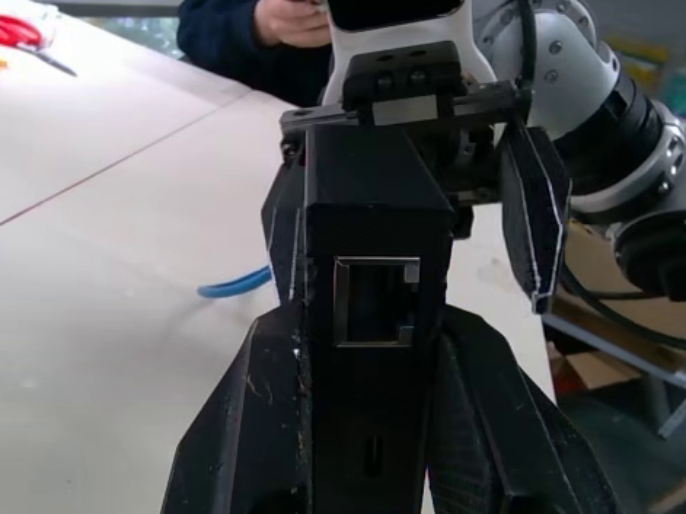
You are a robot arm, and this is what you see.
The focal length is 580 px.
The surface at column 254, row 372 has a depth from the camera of 7.3 cm.
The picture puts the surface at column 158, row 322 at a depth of 30.4 cm.
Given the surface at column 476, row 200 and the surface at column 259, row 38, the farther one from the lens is the surface at column 259, row 38.
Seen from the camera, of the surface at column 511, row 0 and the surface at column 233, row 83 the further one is the surface at column 233, row 83.
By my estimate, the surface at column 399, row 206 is 8.0 cm from the camera.
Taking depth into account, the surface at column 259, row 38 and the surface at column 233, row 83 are 7.1 cm apart.
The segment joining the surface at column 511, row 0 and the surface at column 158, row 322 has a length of 22.7 cm.
